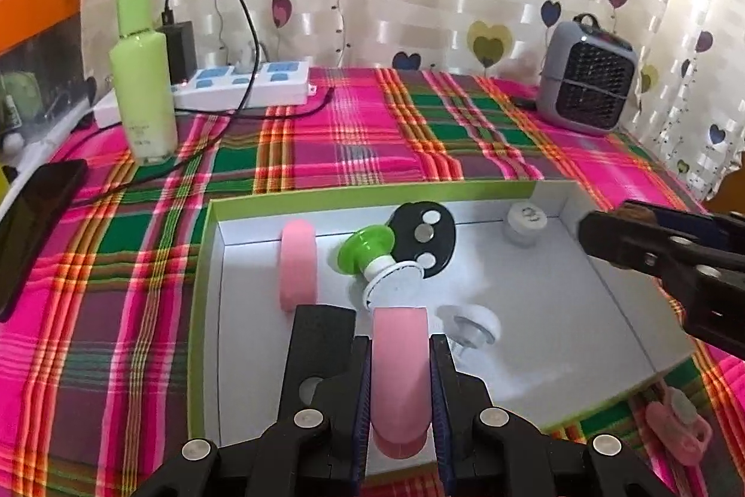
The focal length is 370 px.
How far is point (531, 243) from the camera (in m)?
0.232
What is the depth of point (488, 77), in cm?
51.8
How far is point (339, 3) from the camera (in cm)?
39.6
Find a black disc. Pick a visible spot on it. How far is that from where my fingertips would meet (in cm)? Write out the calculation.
Where the fingertips would meet: at (397, 349), depth ≈ 13.1 cm
Black disc: at (423, 227), depth ≈ 19.6 cm
Ahead = object depth - fingertip depth = 19.6 - 13.1 = 6.5 cm
Right of the fingertips ≈ 1.3 cm
Down from the fingertips ≈ -4.8 cm
Straight-line distance = sqrt(ahead^2 + right^2 + down^2) = sqrt(6.5^2 + 1.3^2 + (-4.8)^2) = 8.2 cm
